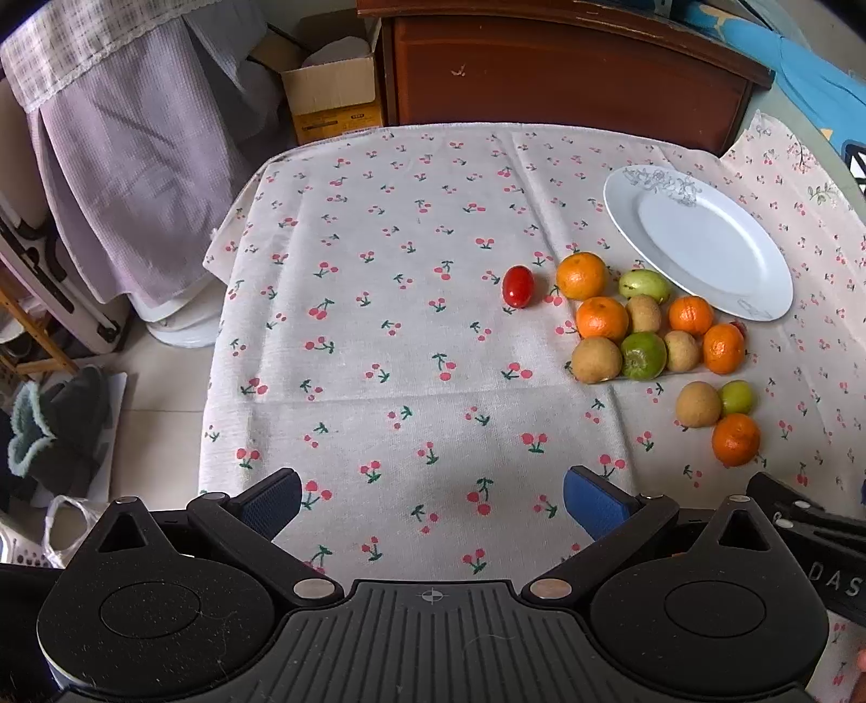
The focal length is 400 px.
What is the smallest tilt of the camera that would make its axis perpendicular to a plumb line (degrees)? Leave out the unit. 56
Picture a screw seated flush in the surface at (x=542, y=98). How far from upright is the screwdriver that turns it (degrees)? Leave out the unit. 89
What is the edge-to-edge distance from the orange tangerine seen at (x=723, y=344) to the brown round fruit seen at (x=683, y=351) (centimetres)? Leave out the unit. 1
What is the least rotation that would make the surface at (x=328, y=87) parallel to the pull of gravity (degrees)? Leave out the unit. 9
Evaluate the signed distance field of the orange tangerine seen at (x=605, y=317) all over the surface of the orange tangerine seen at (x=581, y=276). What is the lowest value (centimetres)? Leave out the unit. 1
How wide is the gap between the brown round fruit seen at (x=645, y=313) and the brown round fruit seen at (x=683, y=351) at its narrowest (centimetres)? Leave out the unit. 1
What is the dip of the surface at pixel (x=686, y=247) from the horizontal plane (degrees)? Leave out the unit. 1
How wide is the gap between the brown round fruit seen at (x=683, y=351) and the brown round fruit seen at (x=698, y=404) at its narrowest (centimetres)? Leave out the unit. 2
